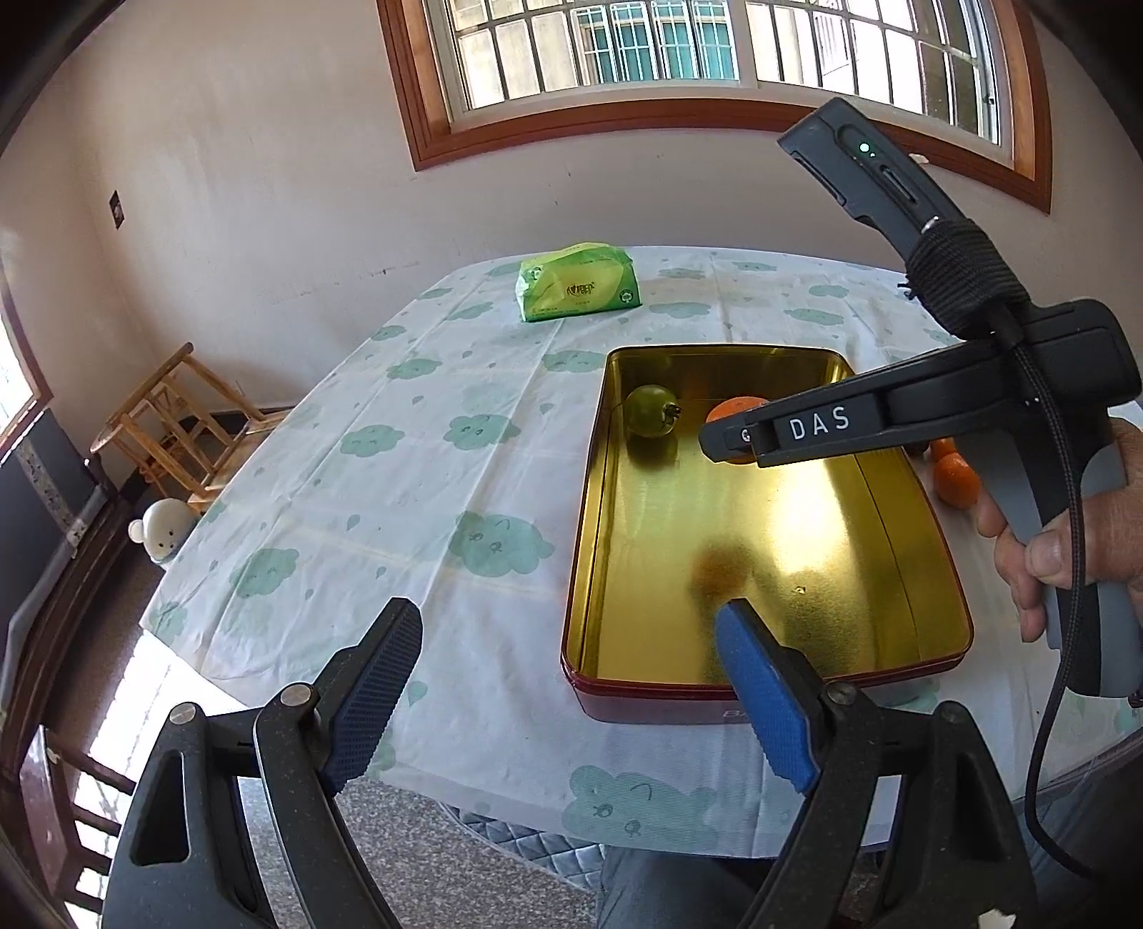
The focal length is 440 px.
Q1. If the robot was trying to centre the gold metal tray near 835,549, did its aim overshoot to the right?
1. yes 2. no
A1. 2

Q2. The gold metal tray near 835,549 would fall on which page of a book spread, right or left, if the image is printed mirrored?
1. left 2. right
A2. 1

